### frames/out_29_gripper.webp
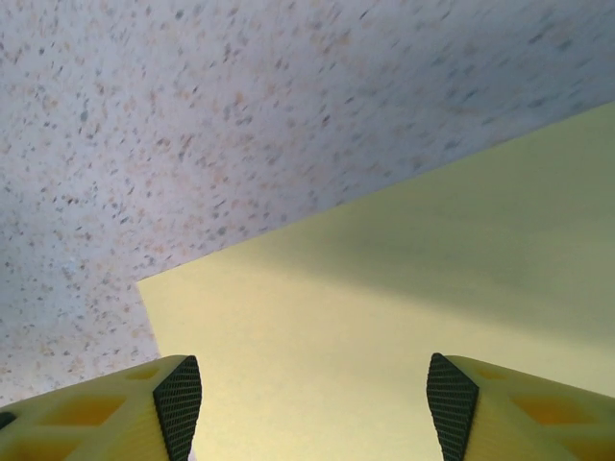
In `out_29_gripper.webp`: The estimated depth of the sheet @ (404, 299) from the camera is 13 centimeters.
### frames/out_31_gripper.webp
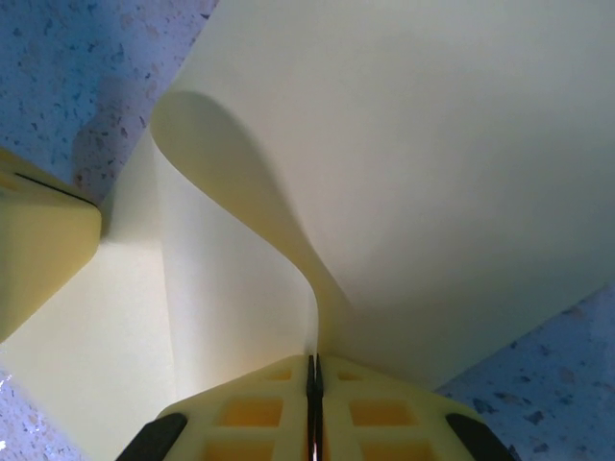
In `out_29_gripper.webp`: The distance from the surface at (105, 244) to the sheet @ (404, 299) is 13 centimeters.
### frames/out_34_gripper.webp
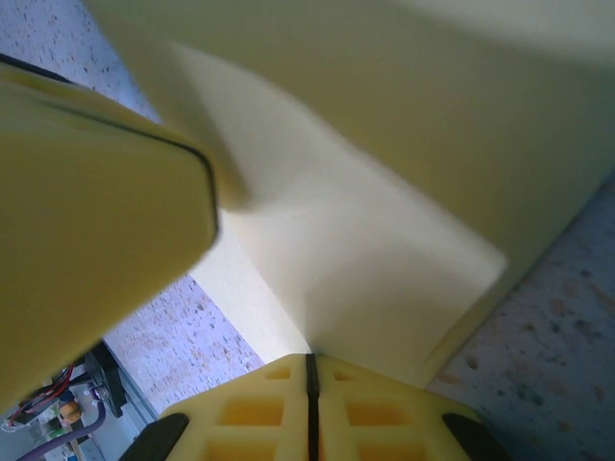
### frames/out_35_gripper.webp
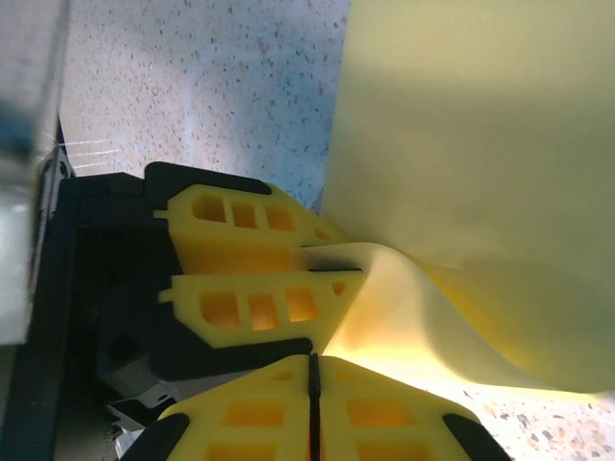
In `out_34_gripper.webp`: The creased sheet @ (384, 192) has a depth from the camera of 6 centimeters.
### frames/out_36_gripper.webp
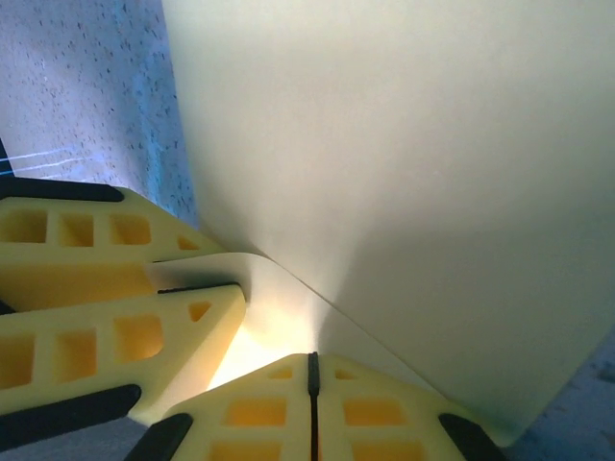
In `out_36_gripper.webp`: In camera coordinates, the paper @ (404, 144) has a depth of 6 centimeters.
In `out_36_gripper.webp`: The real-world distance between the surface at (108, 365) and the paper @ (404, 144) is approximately 7 centimeters.
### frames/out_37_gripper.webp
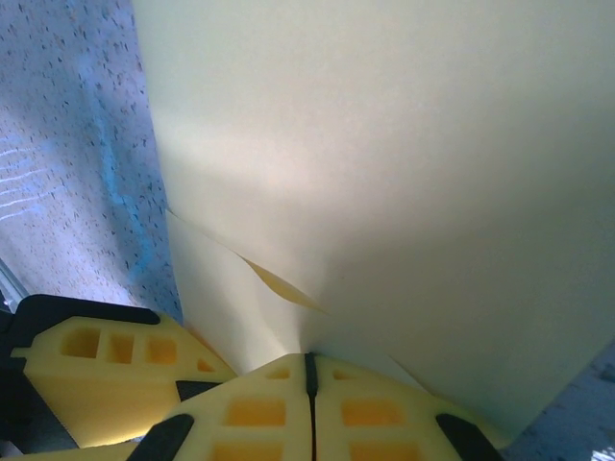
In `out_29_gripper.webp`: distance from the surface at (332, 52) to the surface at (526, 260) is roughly 10 centimeters
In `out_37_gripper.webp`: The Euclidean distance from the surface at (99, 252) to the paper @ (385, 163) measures 16 centimeters.
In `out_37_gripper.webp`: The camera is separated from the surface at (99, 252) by 18 centimeters.
